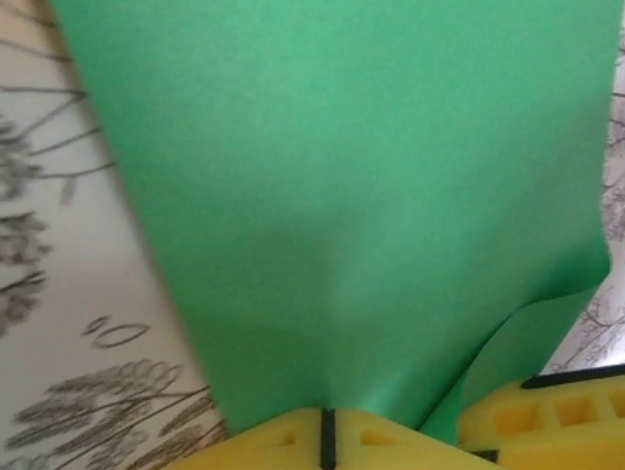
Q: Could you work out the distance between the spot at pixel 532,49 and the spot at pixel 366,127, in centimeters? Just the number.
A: 3
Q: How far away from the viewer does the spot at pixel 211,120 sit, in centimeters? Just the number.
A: 6
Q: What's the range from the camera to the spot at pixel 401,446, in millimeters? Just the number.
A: 75
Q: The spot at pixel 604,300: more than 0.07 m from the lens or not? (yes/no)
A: Yes
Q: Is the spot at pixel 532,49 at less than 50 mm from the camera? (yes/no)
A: No
